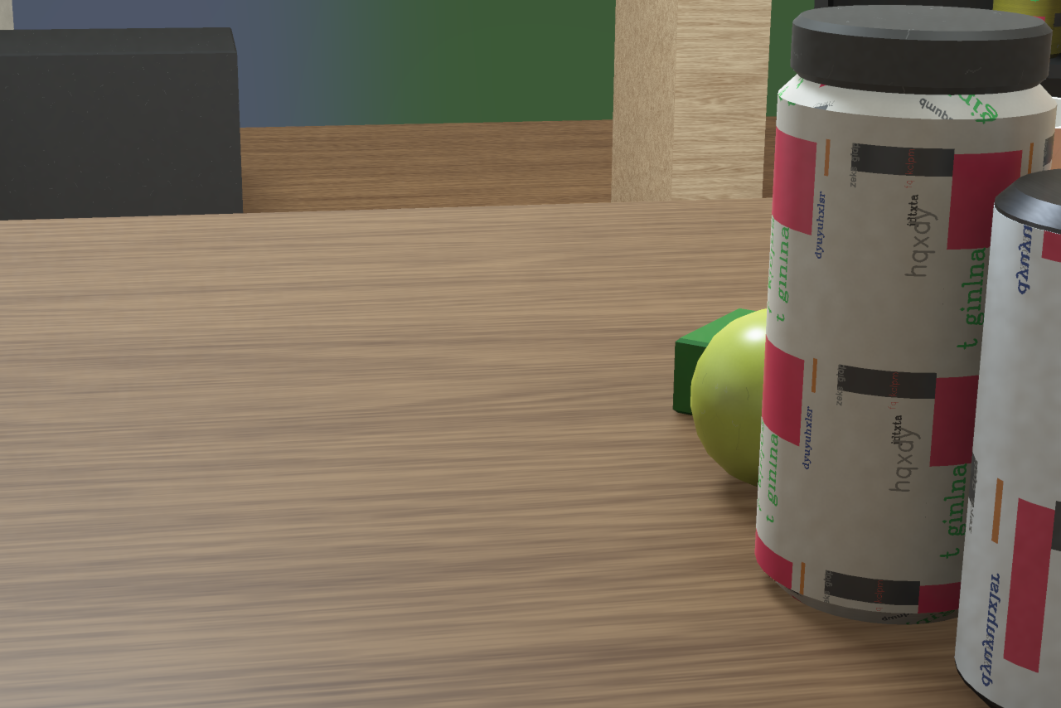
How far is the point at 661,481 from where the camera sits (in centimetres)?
56.2

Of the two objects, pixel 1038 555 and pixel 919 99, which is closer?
pixel 1038 555

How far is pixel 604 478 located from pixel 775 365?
4.48 inches

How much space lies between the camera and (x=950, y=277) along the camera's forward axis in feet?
1.413

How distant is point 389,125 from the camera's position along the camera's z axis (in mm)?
5010

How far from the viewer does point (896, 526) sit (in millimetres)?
449

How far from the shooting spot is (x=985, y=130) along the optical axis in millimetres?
421

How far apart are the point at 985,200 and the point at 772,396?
0.077 meters

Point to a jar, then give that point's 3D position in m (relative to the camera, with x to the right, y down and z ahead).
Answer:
(886, 294), at (0.086, -0.014, 0.433)

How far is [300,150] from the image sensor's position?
462.8 cm

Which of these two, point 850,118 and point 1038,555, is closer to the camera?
point 1038,555

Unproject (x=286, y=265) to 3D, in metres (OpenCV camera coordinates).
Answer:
(-0.113, -0.041, 0.823)

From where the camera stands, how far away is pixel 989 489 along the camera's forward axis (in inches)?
15.98

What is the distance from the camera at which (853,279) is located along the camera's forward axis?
436mm

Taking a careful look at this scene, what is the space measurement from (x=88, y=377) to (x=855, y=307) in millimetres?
329

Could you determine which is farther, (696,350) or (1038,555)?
(696,350)

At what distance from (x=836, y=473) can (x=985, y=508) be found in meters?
0.051

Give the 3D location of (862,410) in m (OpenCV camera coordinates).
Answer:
(0.083, 0.014, 0.443)
